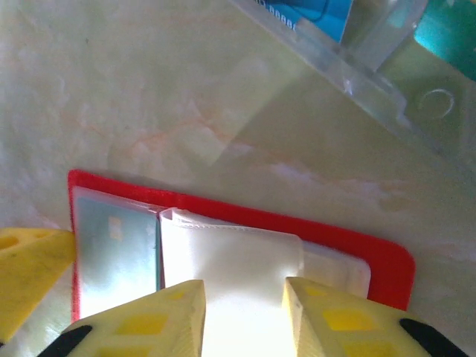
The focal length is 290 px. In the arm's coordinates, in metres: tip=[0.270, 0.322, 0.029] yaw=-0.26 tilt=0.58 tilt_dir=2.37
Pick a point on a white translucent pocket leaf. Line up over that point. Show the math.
White translucent pocket leaf: at (230, 256)
Where the gripper would land: (258, 279)
Gap right in the image ≈ -0.011 m
Gap up in the image ≈ 0.006 m
Image right, in the arm's axes = (cos(yaw), sin(yaw)) = (cos(-0.26), sin(-0.26)) = (0.966, -0.257)
Image up, in the arm's axes = (-sin(yaw), cos(yaw)) = (0.257, 0.966)
Move = gap right · image right + gap up · image up = -0.011 · (0.966, -0.257) + 0.006 · (0.257, 0.966) = (-0.009, 0.009) m
New position = tip + move = (0.270, 0.322) + (-0.009, 0.009) = (0.261, 0.331) m
Length of the move = √((-0.009)² + 0.009²) = 0.013 m
Lined up to begin with (within 0.02 m)? 0.013 < 0.02, so yes
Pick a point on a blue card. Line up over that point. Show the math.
Blue card: at (320, 15)
Where the gripper would land: (258, 279)
Gap right in the image ≈ 0.023 m
Gap up in the image ≈ 0.077 m
Image right, in the arm's axes = (cos(yaw), sin(yaw)) = (cos(-0.26), sin(-0.26)) = (0.966, -0.257)
Image up, in the arm's axes = (-sin(yaw), cos(yaw)) = (0.257, 0.966)
Move = gap right · image right + gap up · image up = 0.023 · (0.966, -0.257) + 0.077 · (0.257, 0.966) = (0.042, 0.068) m
New position = tip + move = (0.270, 0.322) + (0.042, 0.068) = (0.312, 0.390) m
Length of the move = √(0.042² + 0.068²) = 0.080 m
Lined up to begin with (within 0.02 m)? 0.080 ≥ 0.02, so no
